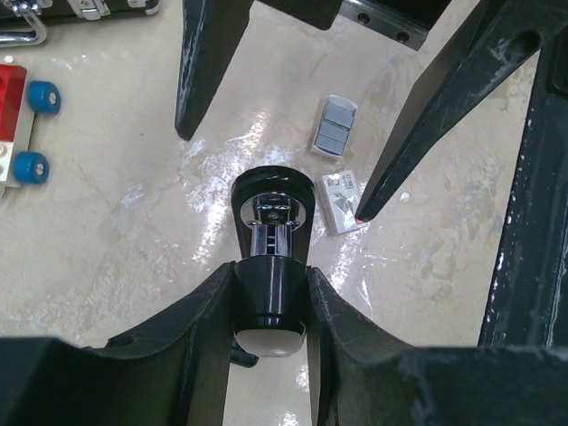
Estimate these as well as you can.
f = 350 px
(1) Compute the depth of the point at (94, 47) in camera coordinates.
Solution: 333 mm
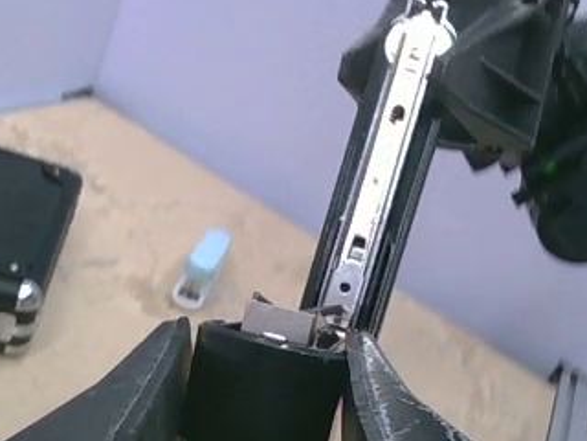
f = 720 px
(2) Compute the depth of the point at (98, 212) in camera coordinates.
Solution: 745 mm
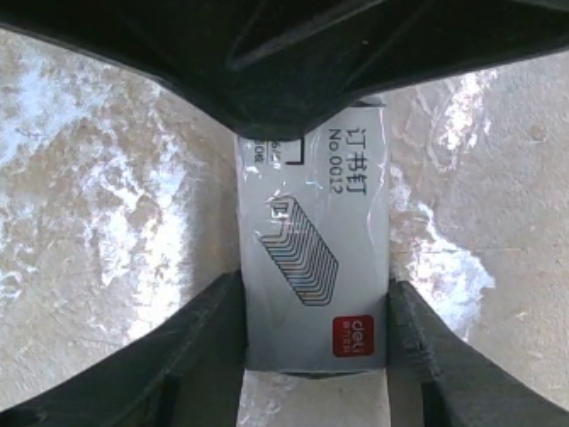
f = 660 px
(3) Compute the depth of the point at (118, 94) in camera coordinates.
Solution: 145 mm
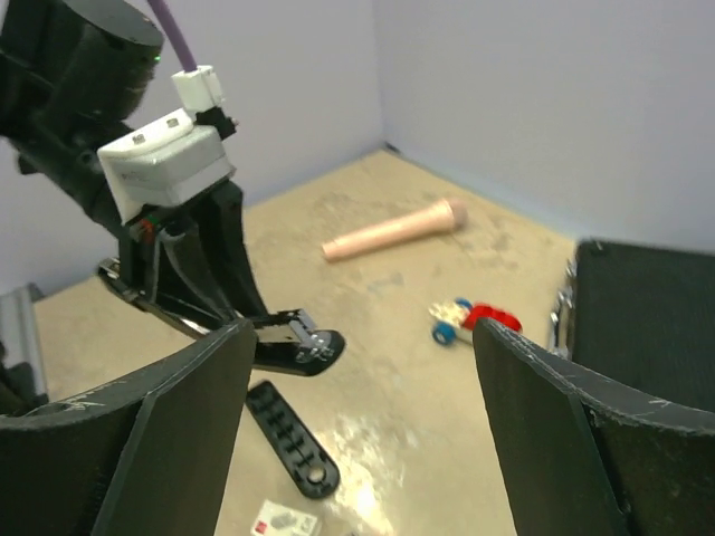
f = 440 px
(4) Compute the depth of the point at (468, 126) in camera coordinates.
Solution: 774 mm
